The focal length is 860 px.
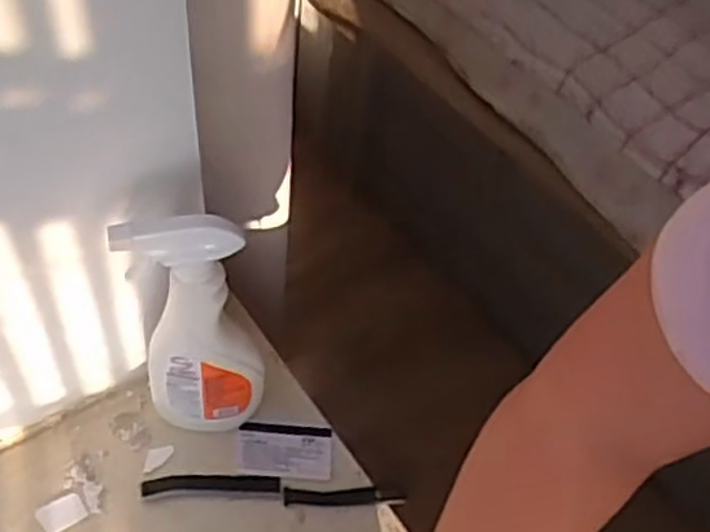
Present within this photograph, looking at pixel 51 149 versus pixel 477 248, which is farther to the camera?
pixel 477 248

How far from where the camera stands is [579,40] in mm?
1301

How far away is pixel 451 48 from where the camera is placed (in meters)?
1.27

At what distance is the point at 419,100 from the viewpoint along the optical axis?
1.32 metres

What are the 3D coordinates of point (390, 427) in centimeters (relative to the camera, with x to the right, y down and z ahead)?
(5.4, 27.8, 150.1)

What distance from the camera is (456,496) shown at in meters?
0.46

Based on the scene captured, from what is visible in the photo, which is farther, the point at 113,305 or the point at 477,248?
the point at 477,248

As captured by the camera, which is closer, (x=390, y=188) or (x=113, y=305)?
(x=113, y=305)

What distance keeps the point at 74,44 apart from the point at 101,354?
12.73 inches

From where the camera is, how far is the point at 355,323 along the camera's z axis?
1.50 metres

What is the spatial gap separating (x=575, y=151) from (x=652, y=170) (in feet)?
0.32

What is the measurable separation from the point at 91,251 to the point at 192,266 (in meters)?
0.09

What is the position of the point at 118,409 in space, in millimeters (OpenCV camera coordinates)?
(-220, 133, 776)

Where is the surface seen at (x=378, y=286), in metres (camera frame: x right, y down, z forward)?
(0.035, 0.036, 1.544)

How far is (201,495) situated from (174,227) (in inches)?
10.98

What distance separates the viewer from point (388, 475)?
149.6 cm

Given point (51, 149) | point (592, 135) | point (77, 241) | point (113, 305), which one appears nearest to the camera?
point (51, 149)

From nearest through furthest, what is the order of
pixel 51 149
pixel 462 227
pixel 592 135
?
pixel 51 149 → pixel 592 135 → pixel 462 227

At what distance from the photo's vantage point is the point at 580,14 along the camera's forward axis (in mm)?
1337

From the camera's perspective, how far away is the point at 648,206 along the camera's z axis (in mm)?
1152

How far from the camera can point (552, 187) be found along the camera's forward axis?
1.18m

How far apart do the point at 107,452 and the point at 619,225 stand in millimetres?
715

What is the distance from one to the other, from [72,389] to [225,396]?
0.14 m
